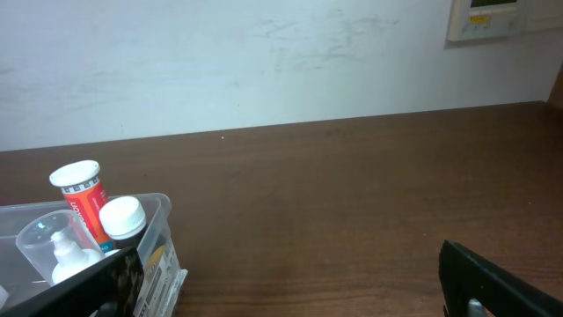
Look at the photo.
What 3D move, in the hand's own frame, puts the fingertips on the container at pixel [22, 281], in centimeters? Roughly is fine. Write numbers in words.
Left twenty-eight centimetres, down eighteen centimetres, forward fifteen centimetres

